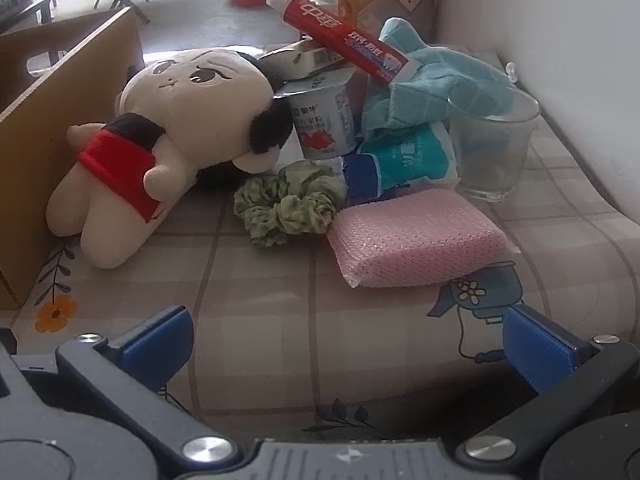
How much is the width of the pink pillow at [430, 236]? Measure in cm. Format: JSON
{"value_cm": 10.0}
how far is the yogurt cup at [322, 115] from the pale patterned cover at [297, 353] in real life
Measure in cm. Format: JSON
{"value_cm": 18.8}
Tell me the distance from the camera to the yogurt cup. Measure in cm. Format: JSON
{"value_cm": 37.4}
